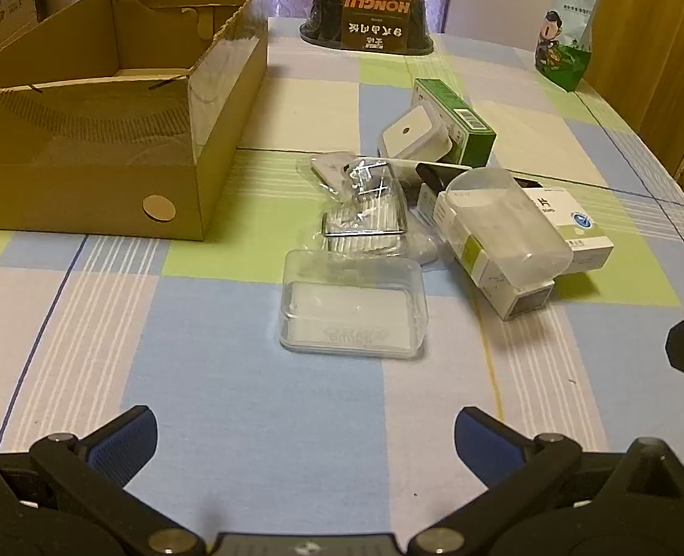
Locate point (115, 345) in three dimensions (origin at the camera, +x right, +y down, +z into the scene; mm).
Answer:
(-137, 40, 252)

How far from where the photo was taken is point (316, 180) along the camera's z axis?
0.39 metres

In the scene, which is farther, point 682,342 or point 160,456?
point 160,456

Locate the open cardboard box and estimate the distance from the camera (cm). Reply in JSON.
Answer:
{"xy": [104, 111], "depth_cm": 23.9}

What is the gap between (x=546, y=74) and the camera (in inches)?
26.51

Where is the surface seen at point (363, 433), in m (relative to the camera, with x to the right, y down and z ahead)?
(0.012, 0.083, 0.235)

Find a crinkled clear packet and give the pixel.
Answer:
(367,197)

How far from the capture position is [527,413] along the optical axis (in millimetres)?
252

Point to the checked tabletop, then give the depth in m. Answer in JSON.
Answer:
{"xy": [257, 399], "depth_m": 0.242}

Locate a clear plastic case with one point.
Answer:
[355, 307]

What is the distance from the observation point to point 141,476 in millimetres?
201

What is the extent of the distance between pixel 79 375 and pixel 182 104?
171 millimetres

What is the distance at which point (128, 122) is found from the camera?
24.5 cm

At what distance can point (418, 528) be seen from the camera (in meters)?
0.20

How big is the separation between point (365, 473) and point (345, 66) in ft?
1.73

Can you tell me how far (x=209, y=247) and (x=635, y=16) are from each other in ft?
3.16

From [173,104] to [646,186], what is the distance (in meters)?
0.54

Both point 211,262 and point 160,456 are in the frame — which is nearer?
point 160,456

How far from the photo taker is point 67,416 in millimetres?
214

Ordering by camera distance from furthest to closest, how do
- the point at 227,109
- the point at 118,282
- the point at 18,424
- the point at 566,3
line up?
the point at 566,3 → the point at 227,109 → the point at 118,282 → the point at 18,424

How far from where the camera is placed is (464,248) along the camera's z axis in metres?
0.29
